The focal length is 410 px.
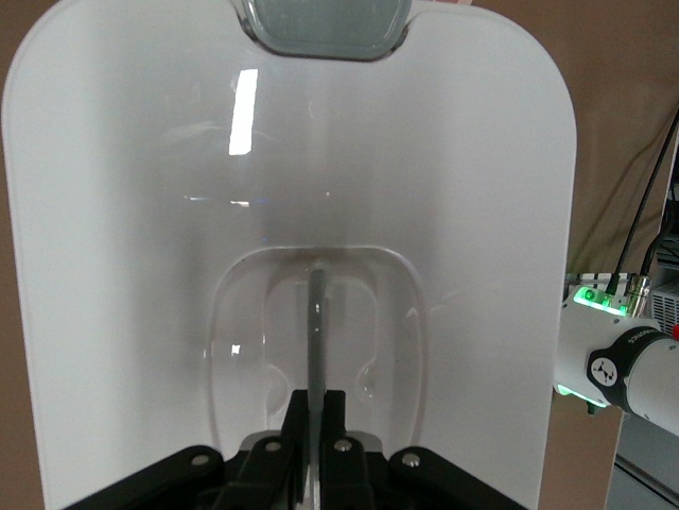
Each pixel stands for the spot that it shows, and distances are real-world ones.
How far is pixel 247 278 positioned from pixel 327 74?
0.099 m

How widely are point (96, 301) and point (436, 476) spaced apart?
0.513 ft

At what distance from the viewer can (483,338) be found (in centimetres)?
20.8

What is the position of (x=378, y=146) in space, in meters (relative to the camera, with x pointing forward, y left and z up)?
(0.190, -0.016, 0.052)

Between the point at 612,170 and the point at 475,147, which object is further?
the point at 612,170

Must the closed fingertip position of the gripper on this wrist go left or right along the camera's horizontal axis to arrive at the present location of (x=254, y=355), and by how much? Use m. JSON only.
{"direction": "left", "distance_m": 0.033}

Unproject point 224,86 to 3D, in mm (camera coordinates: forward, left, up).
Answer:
(172, 50, 73)

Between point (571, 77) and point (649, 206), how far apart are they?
281mm

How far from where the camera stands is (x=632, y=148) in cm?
64.3

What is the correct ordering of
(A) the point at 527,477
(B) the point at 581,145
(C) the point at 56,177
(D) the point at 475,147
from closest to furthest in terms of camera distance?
(C) the point at 56,177, (D) the point at 475,147, (A) the point at 527,477, (B) the point at 581,145

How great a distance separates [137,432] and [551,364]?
0.669ft

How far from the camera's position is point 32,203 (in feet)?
0.531

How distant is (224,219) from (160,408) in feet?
0.308

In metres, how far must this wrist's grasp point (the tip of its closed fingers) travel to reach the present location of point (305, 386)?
0.036

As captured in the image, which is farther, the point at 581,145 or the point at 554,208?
the point at 581,145

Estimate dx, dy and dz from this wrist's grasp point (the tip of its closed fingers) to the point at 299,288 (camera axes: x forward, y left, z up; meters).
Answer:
(0.032, 0.010, 0.049)

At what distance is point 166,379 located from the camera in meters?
0.193

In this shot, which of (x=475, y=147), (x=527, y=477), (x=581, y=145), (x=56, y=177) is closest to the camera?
(x=56, y=177)

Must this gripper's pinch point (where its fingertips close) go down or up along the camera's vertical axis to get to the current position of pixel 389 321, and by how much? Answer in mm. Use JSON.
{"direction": "up", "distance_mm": 31}

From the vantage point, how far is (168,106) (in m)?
0.172

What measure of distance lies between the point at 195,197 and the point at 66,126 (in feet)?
0.181

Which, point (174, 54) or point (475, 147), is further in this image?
point (475, 147)

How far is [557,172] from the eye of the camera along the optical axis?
0.192 meters

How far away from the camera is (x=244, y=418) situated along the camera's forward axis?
20.0cm

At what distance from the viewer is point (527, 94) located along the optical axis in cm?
18.5

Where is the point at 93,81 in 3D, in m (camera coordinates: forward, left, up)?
(0.162, 0.099, 0.071)

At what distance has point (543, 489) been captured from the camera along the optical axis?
671 millimetres
